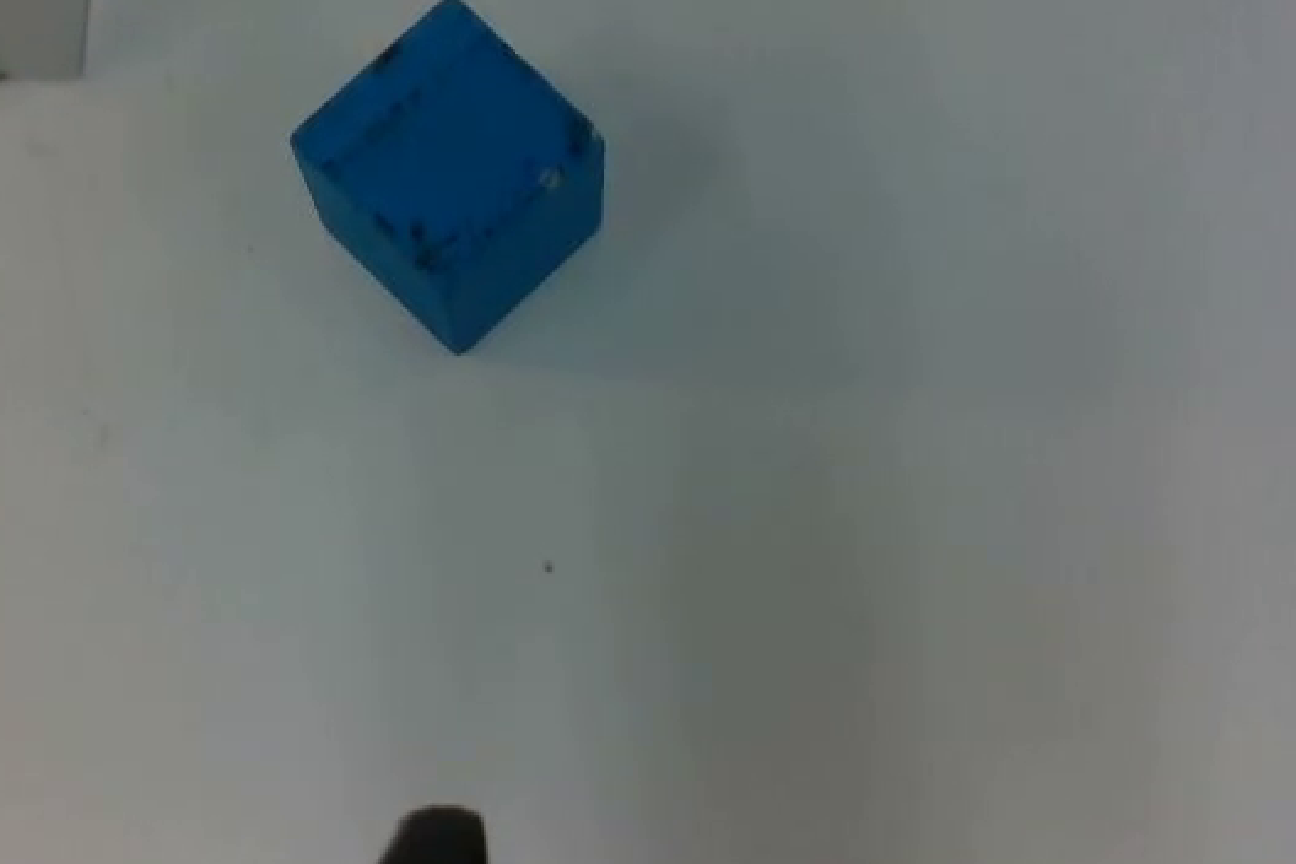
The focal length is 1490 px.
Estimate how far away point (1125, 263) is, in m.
0.364
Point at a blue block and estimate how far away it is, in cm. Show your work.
Location: (450, 173)
Edge pixels: (358, 75), (553, 269)
Size in the image = sqrt((553 - 358)^2 + (269 - 75)^2) = 275 px
Actual size: about 6.5 cm
Distance = focal length * actual size / size in the image = 1490 * 6.5 / 275 = 35.2 cm
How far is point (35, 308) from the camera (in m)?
0.371
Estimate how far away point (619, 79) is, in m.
0.380
